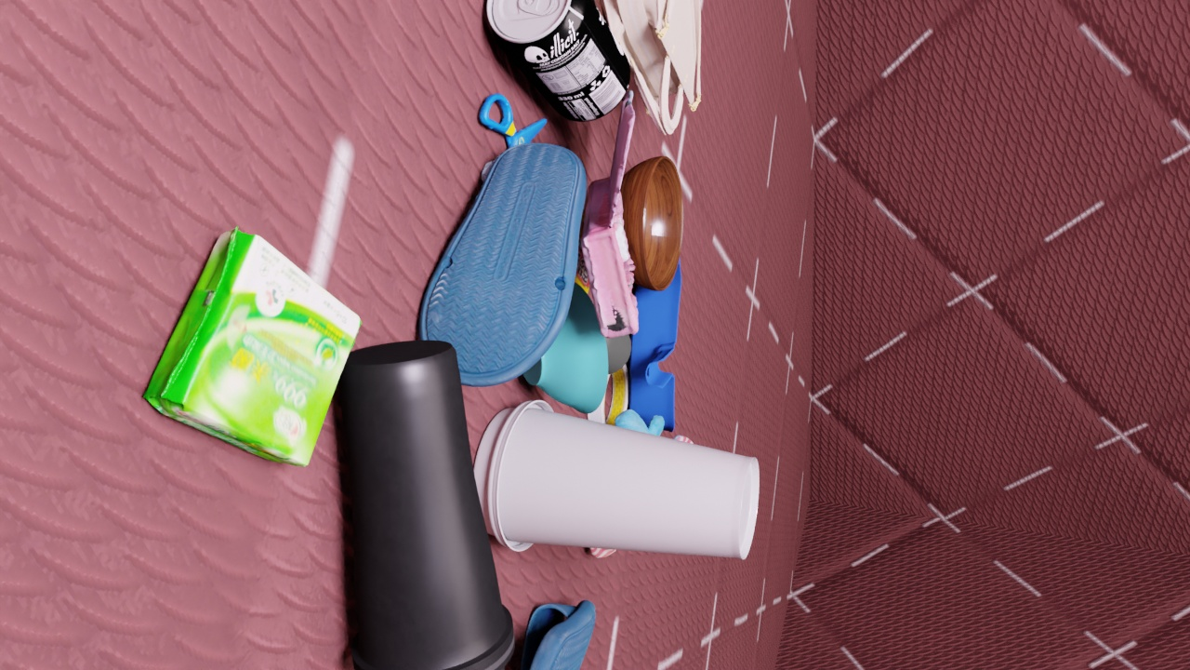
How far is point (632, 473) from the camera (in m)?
0.655
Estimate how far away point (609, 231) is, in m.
0.721
